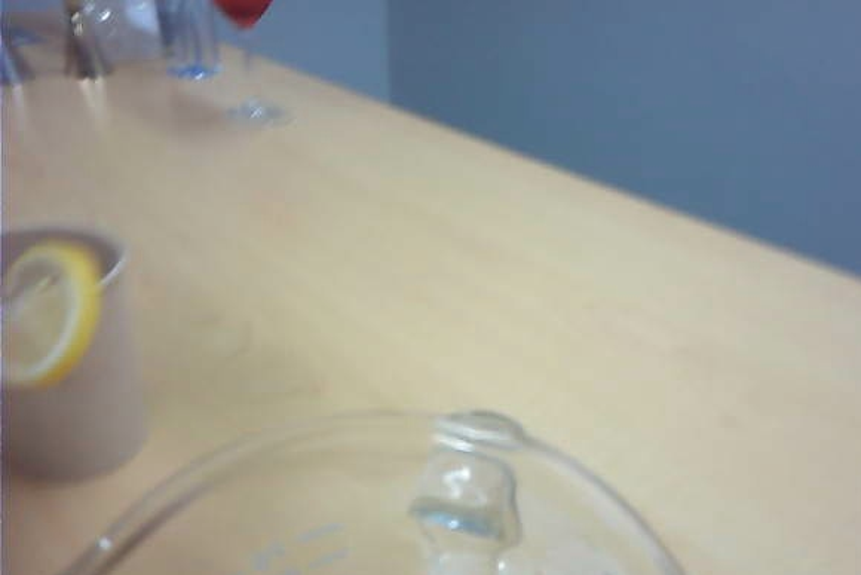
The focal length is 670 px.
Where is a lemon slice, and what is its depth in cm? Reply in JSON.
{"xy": [51, 283], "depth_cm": 22.9}
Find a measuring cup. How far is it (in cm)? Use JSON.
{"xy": [312, 516], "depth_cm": 28.4}
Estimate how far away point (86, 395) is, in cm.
26.5
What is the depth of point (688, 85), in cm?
143.6
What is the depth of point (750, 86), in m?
1.341
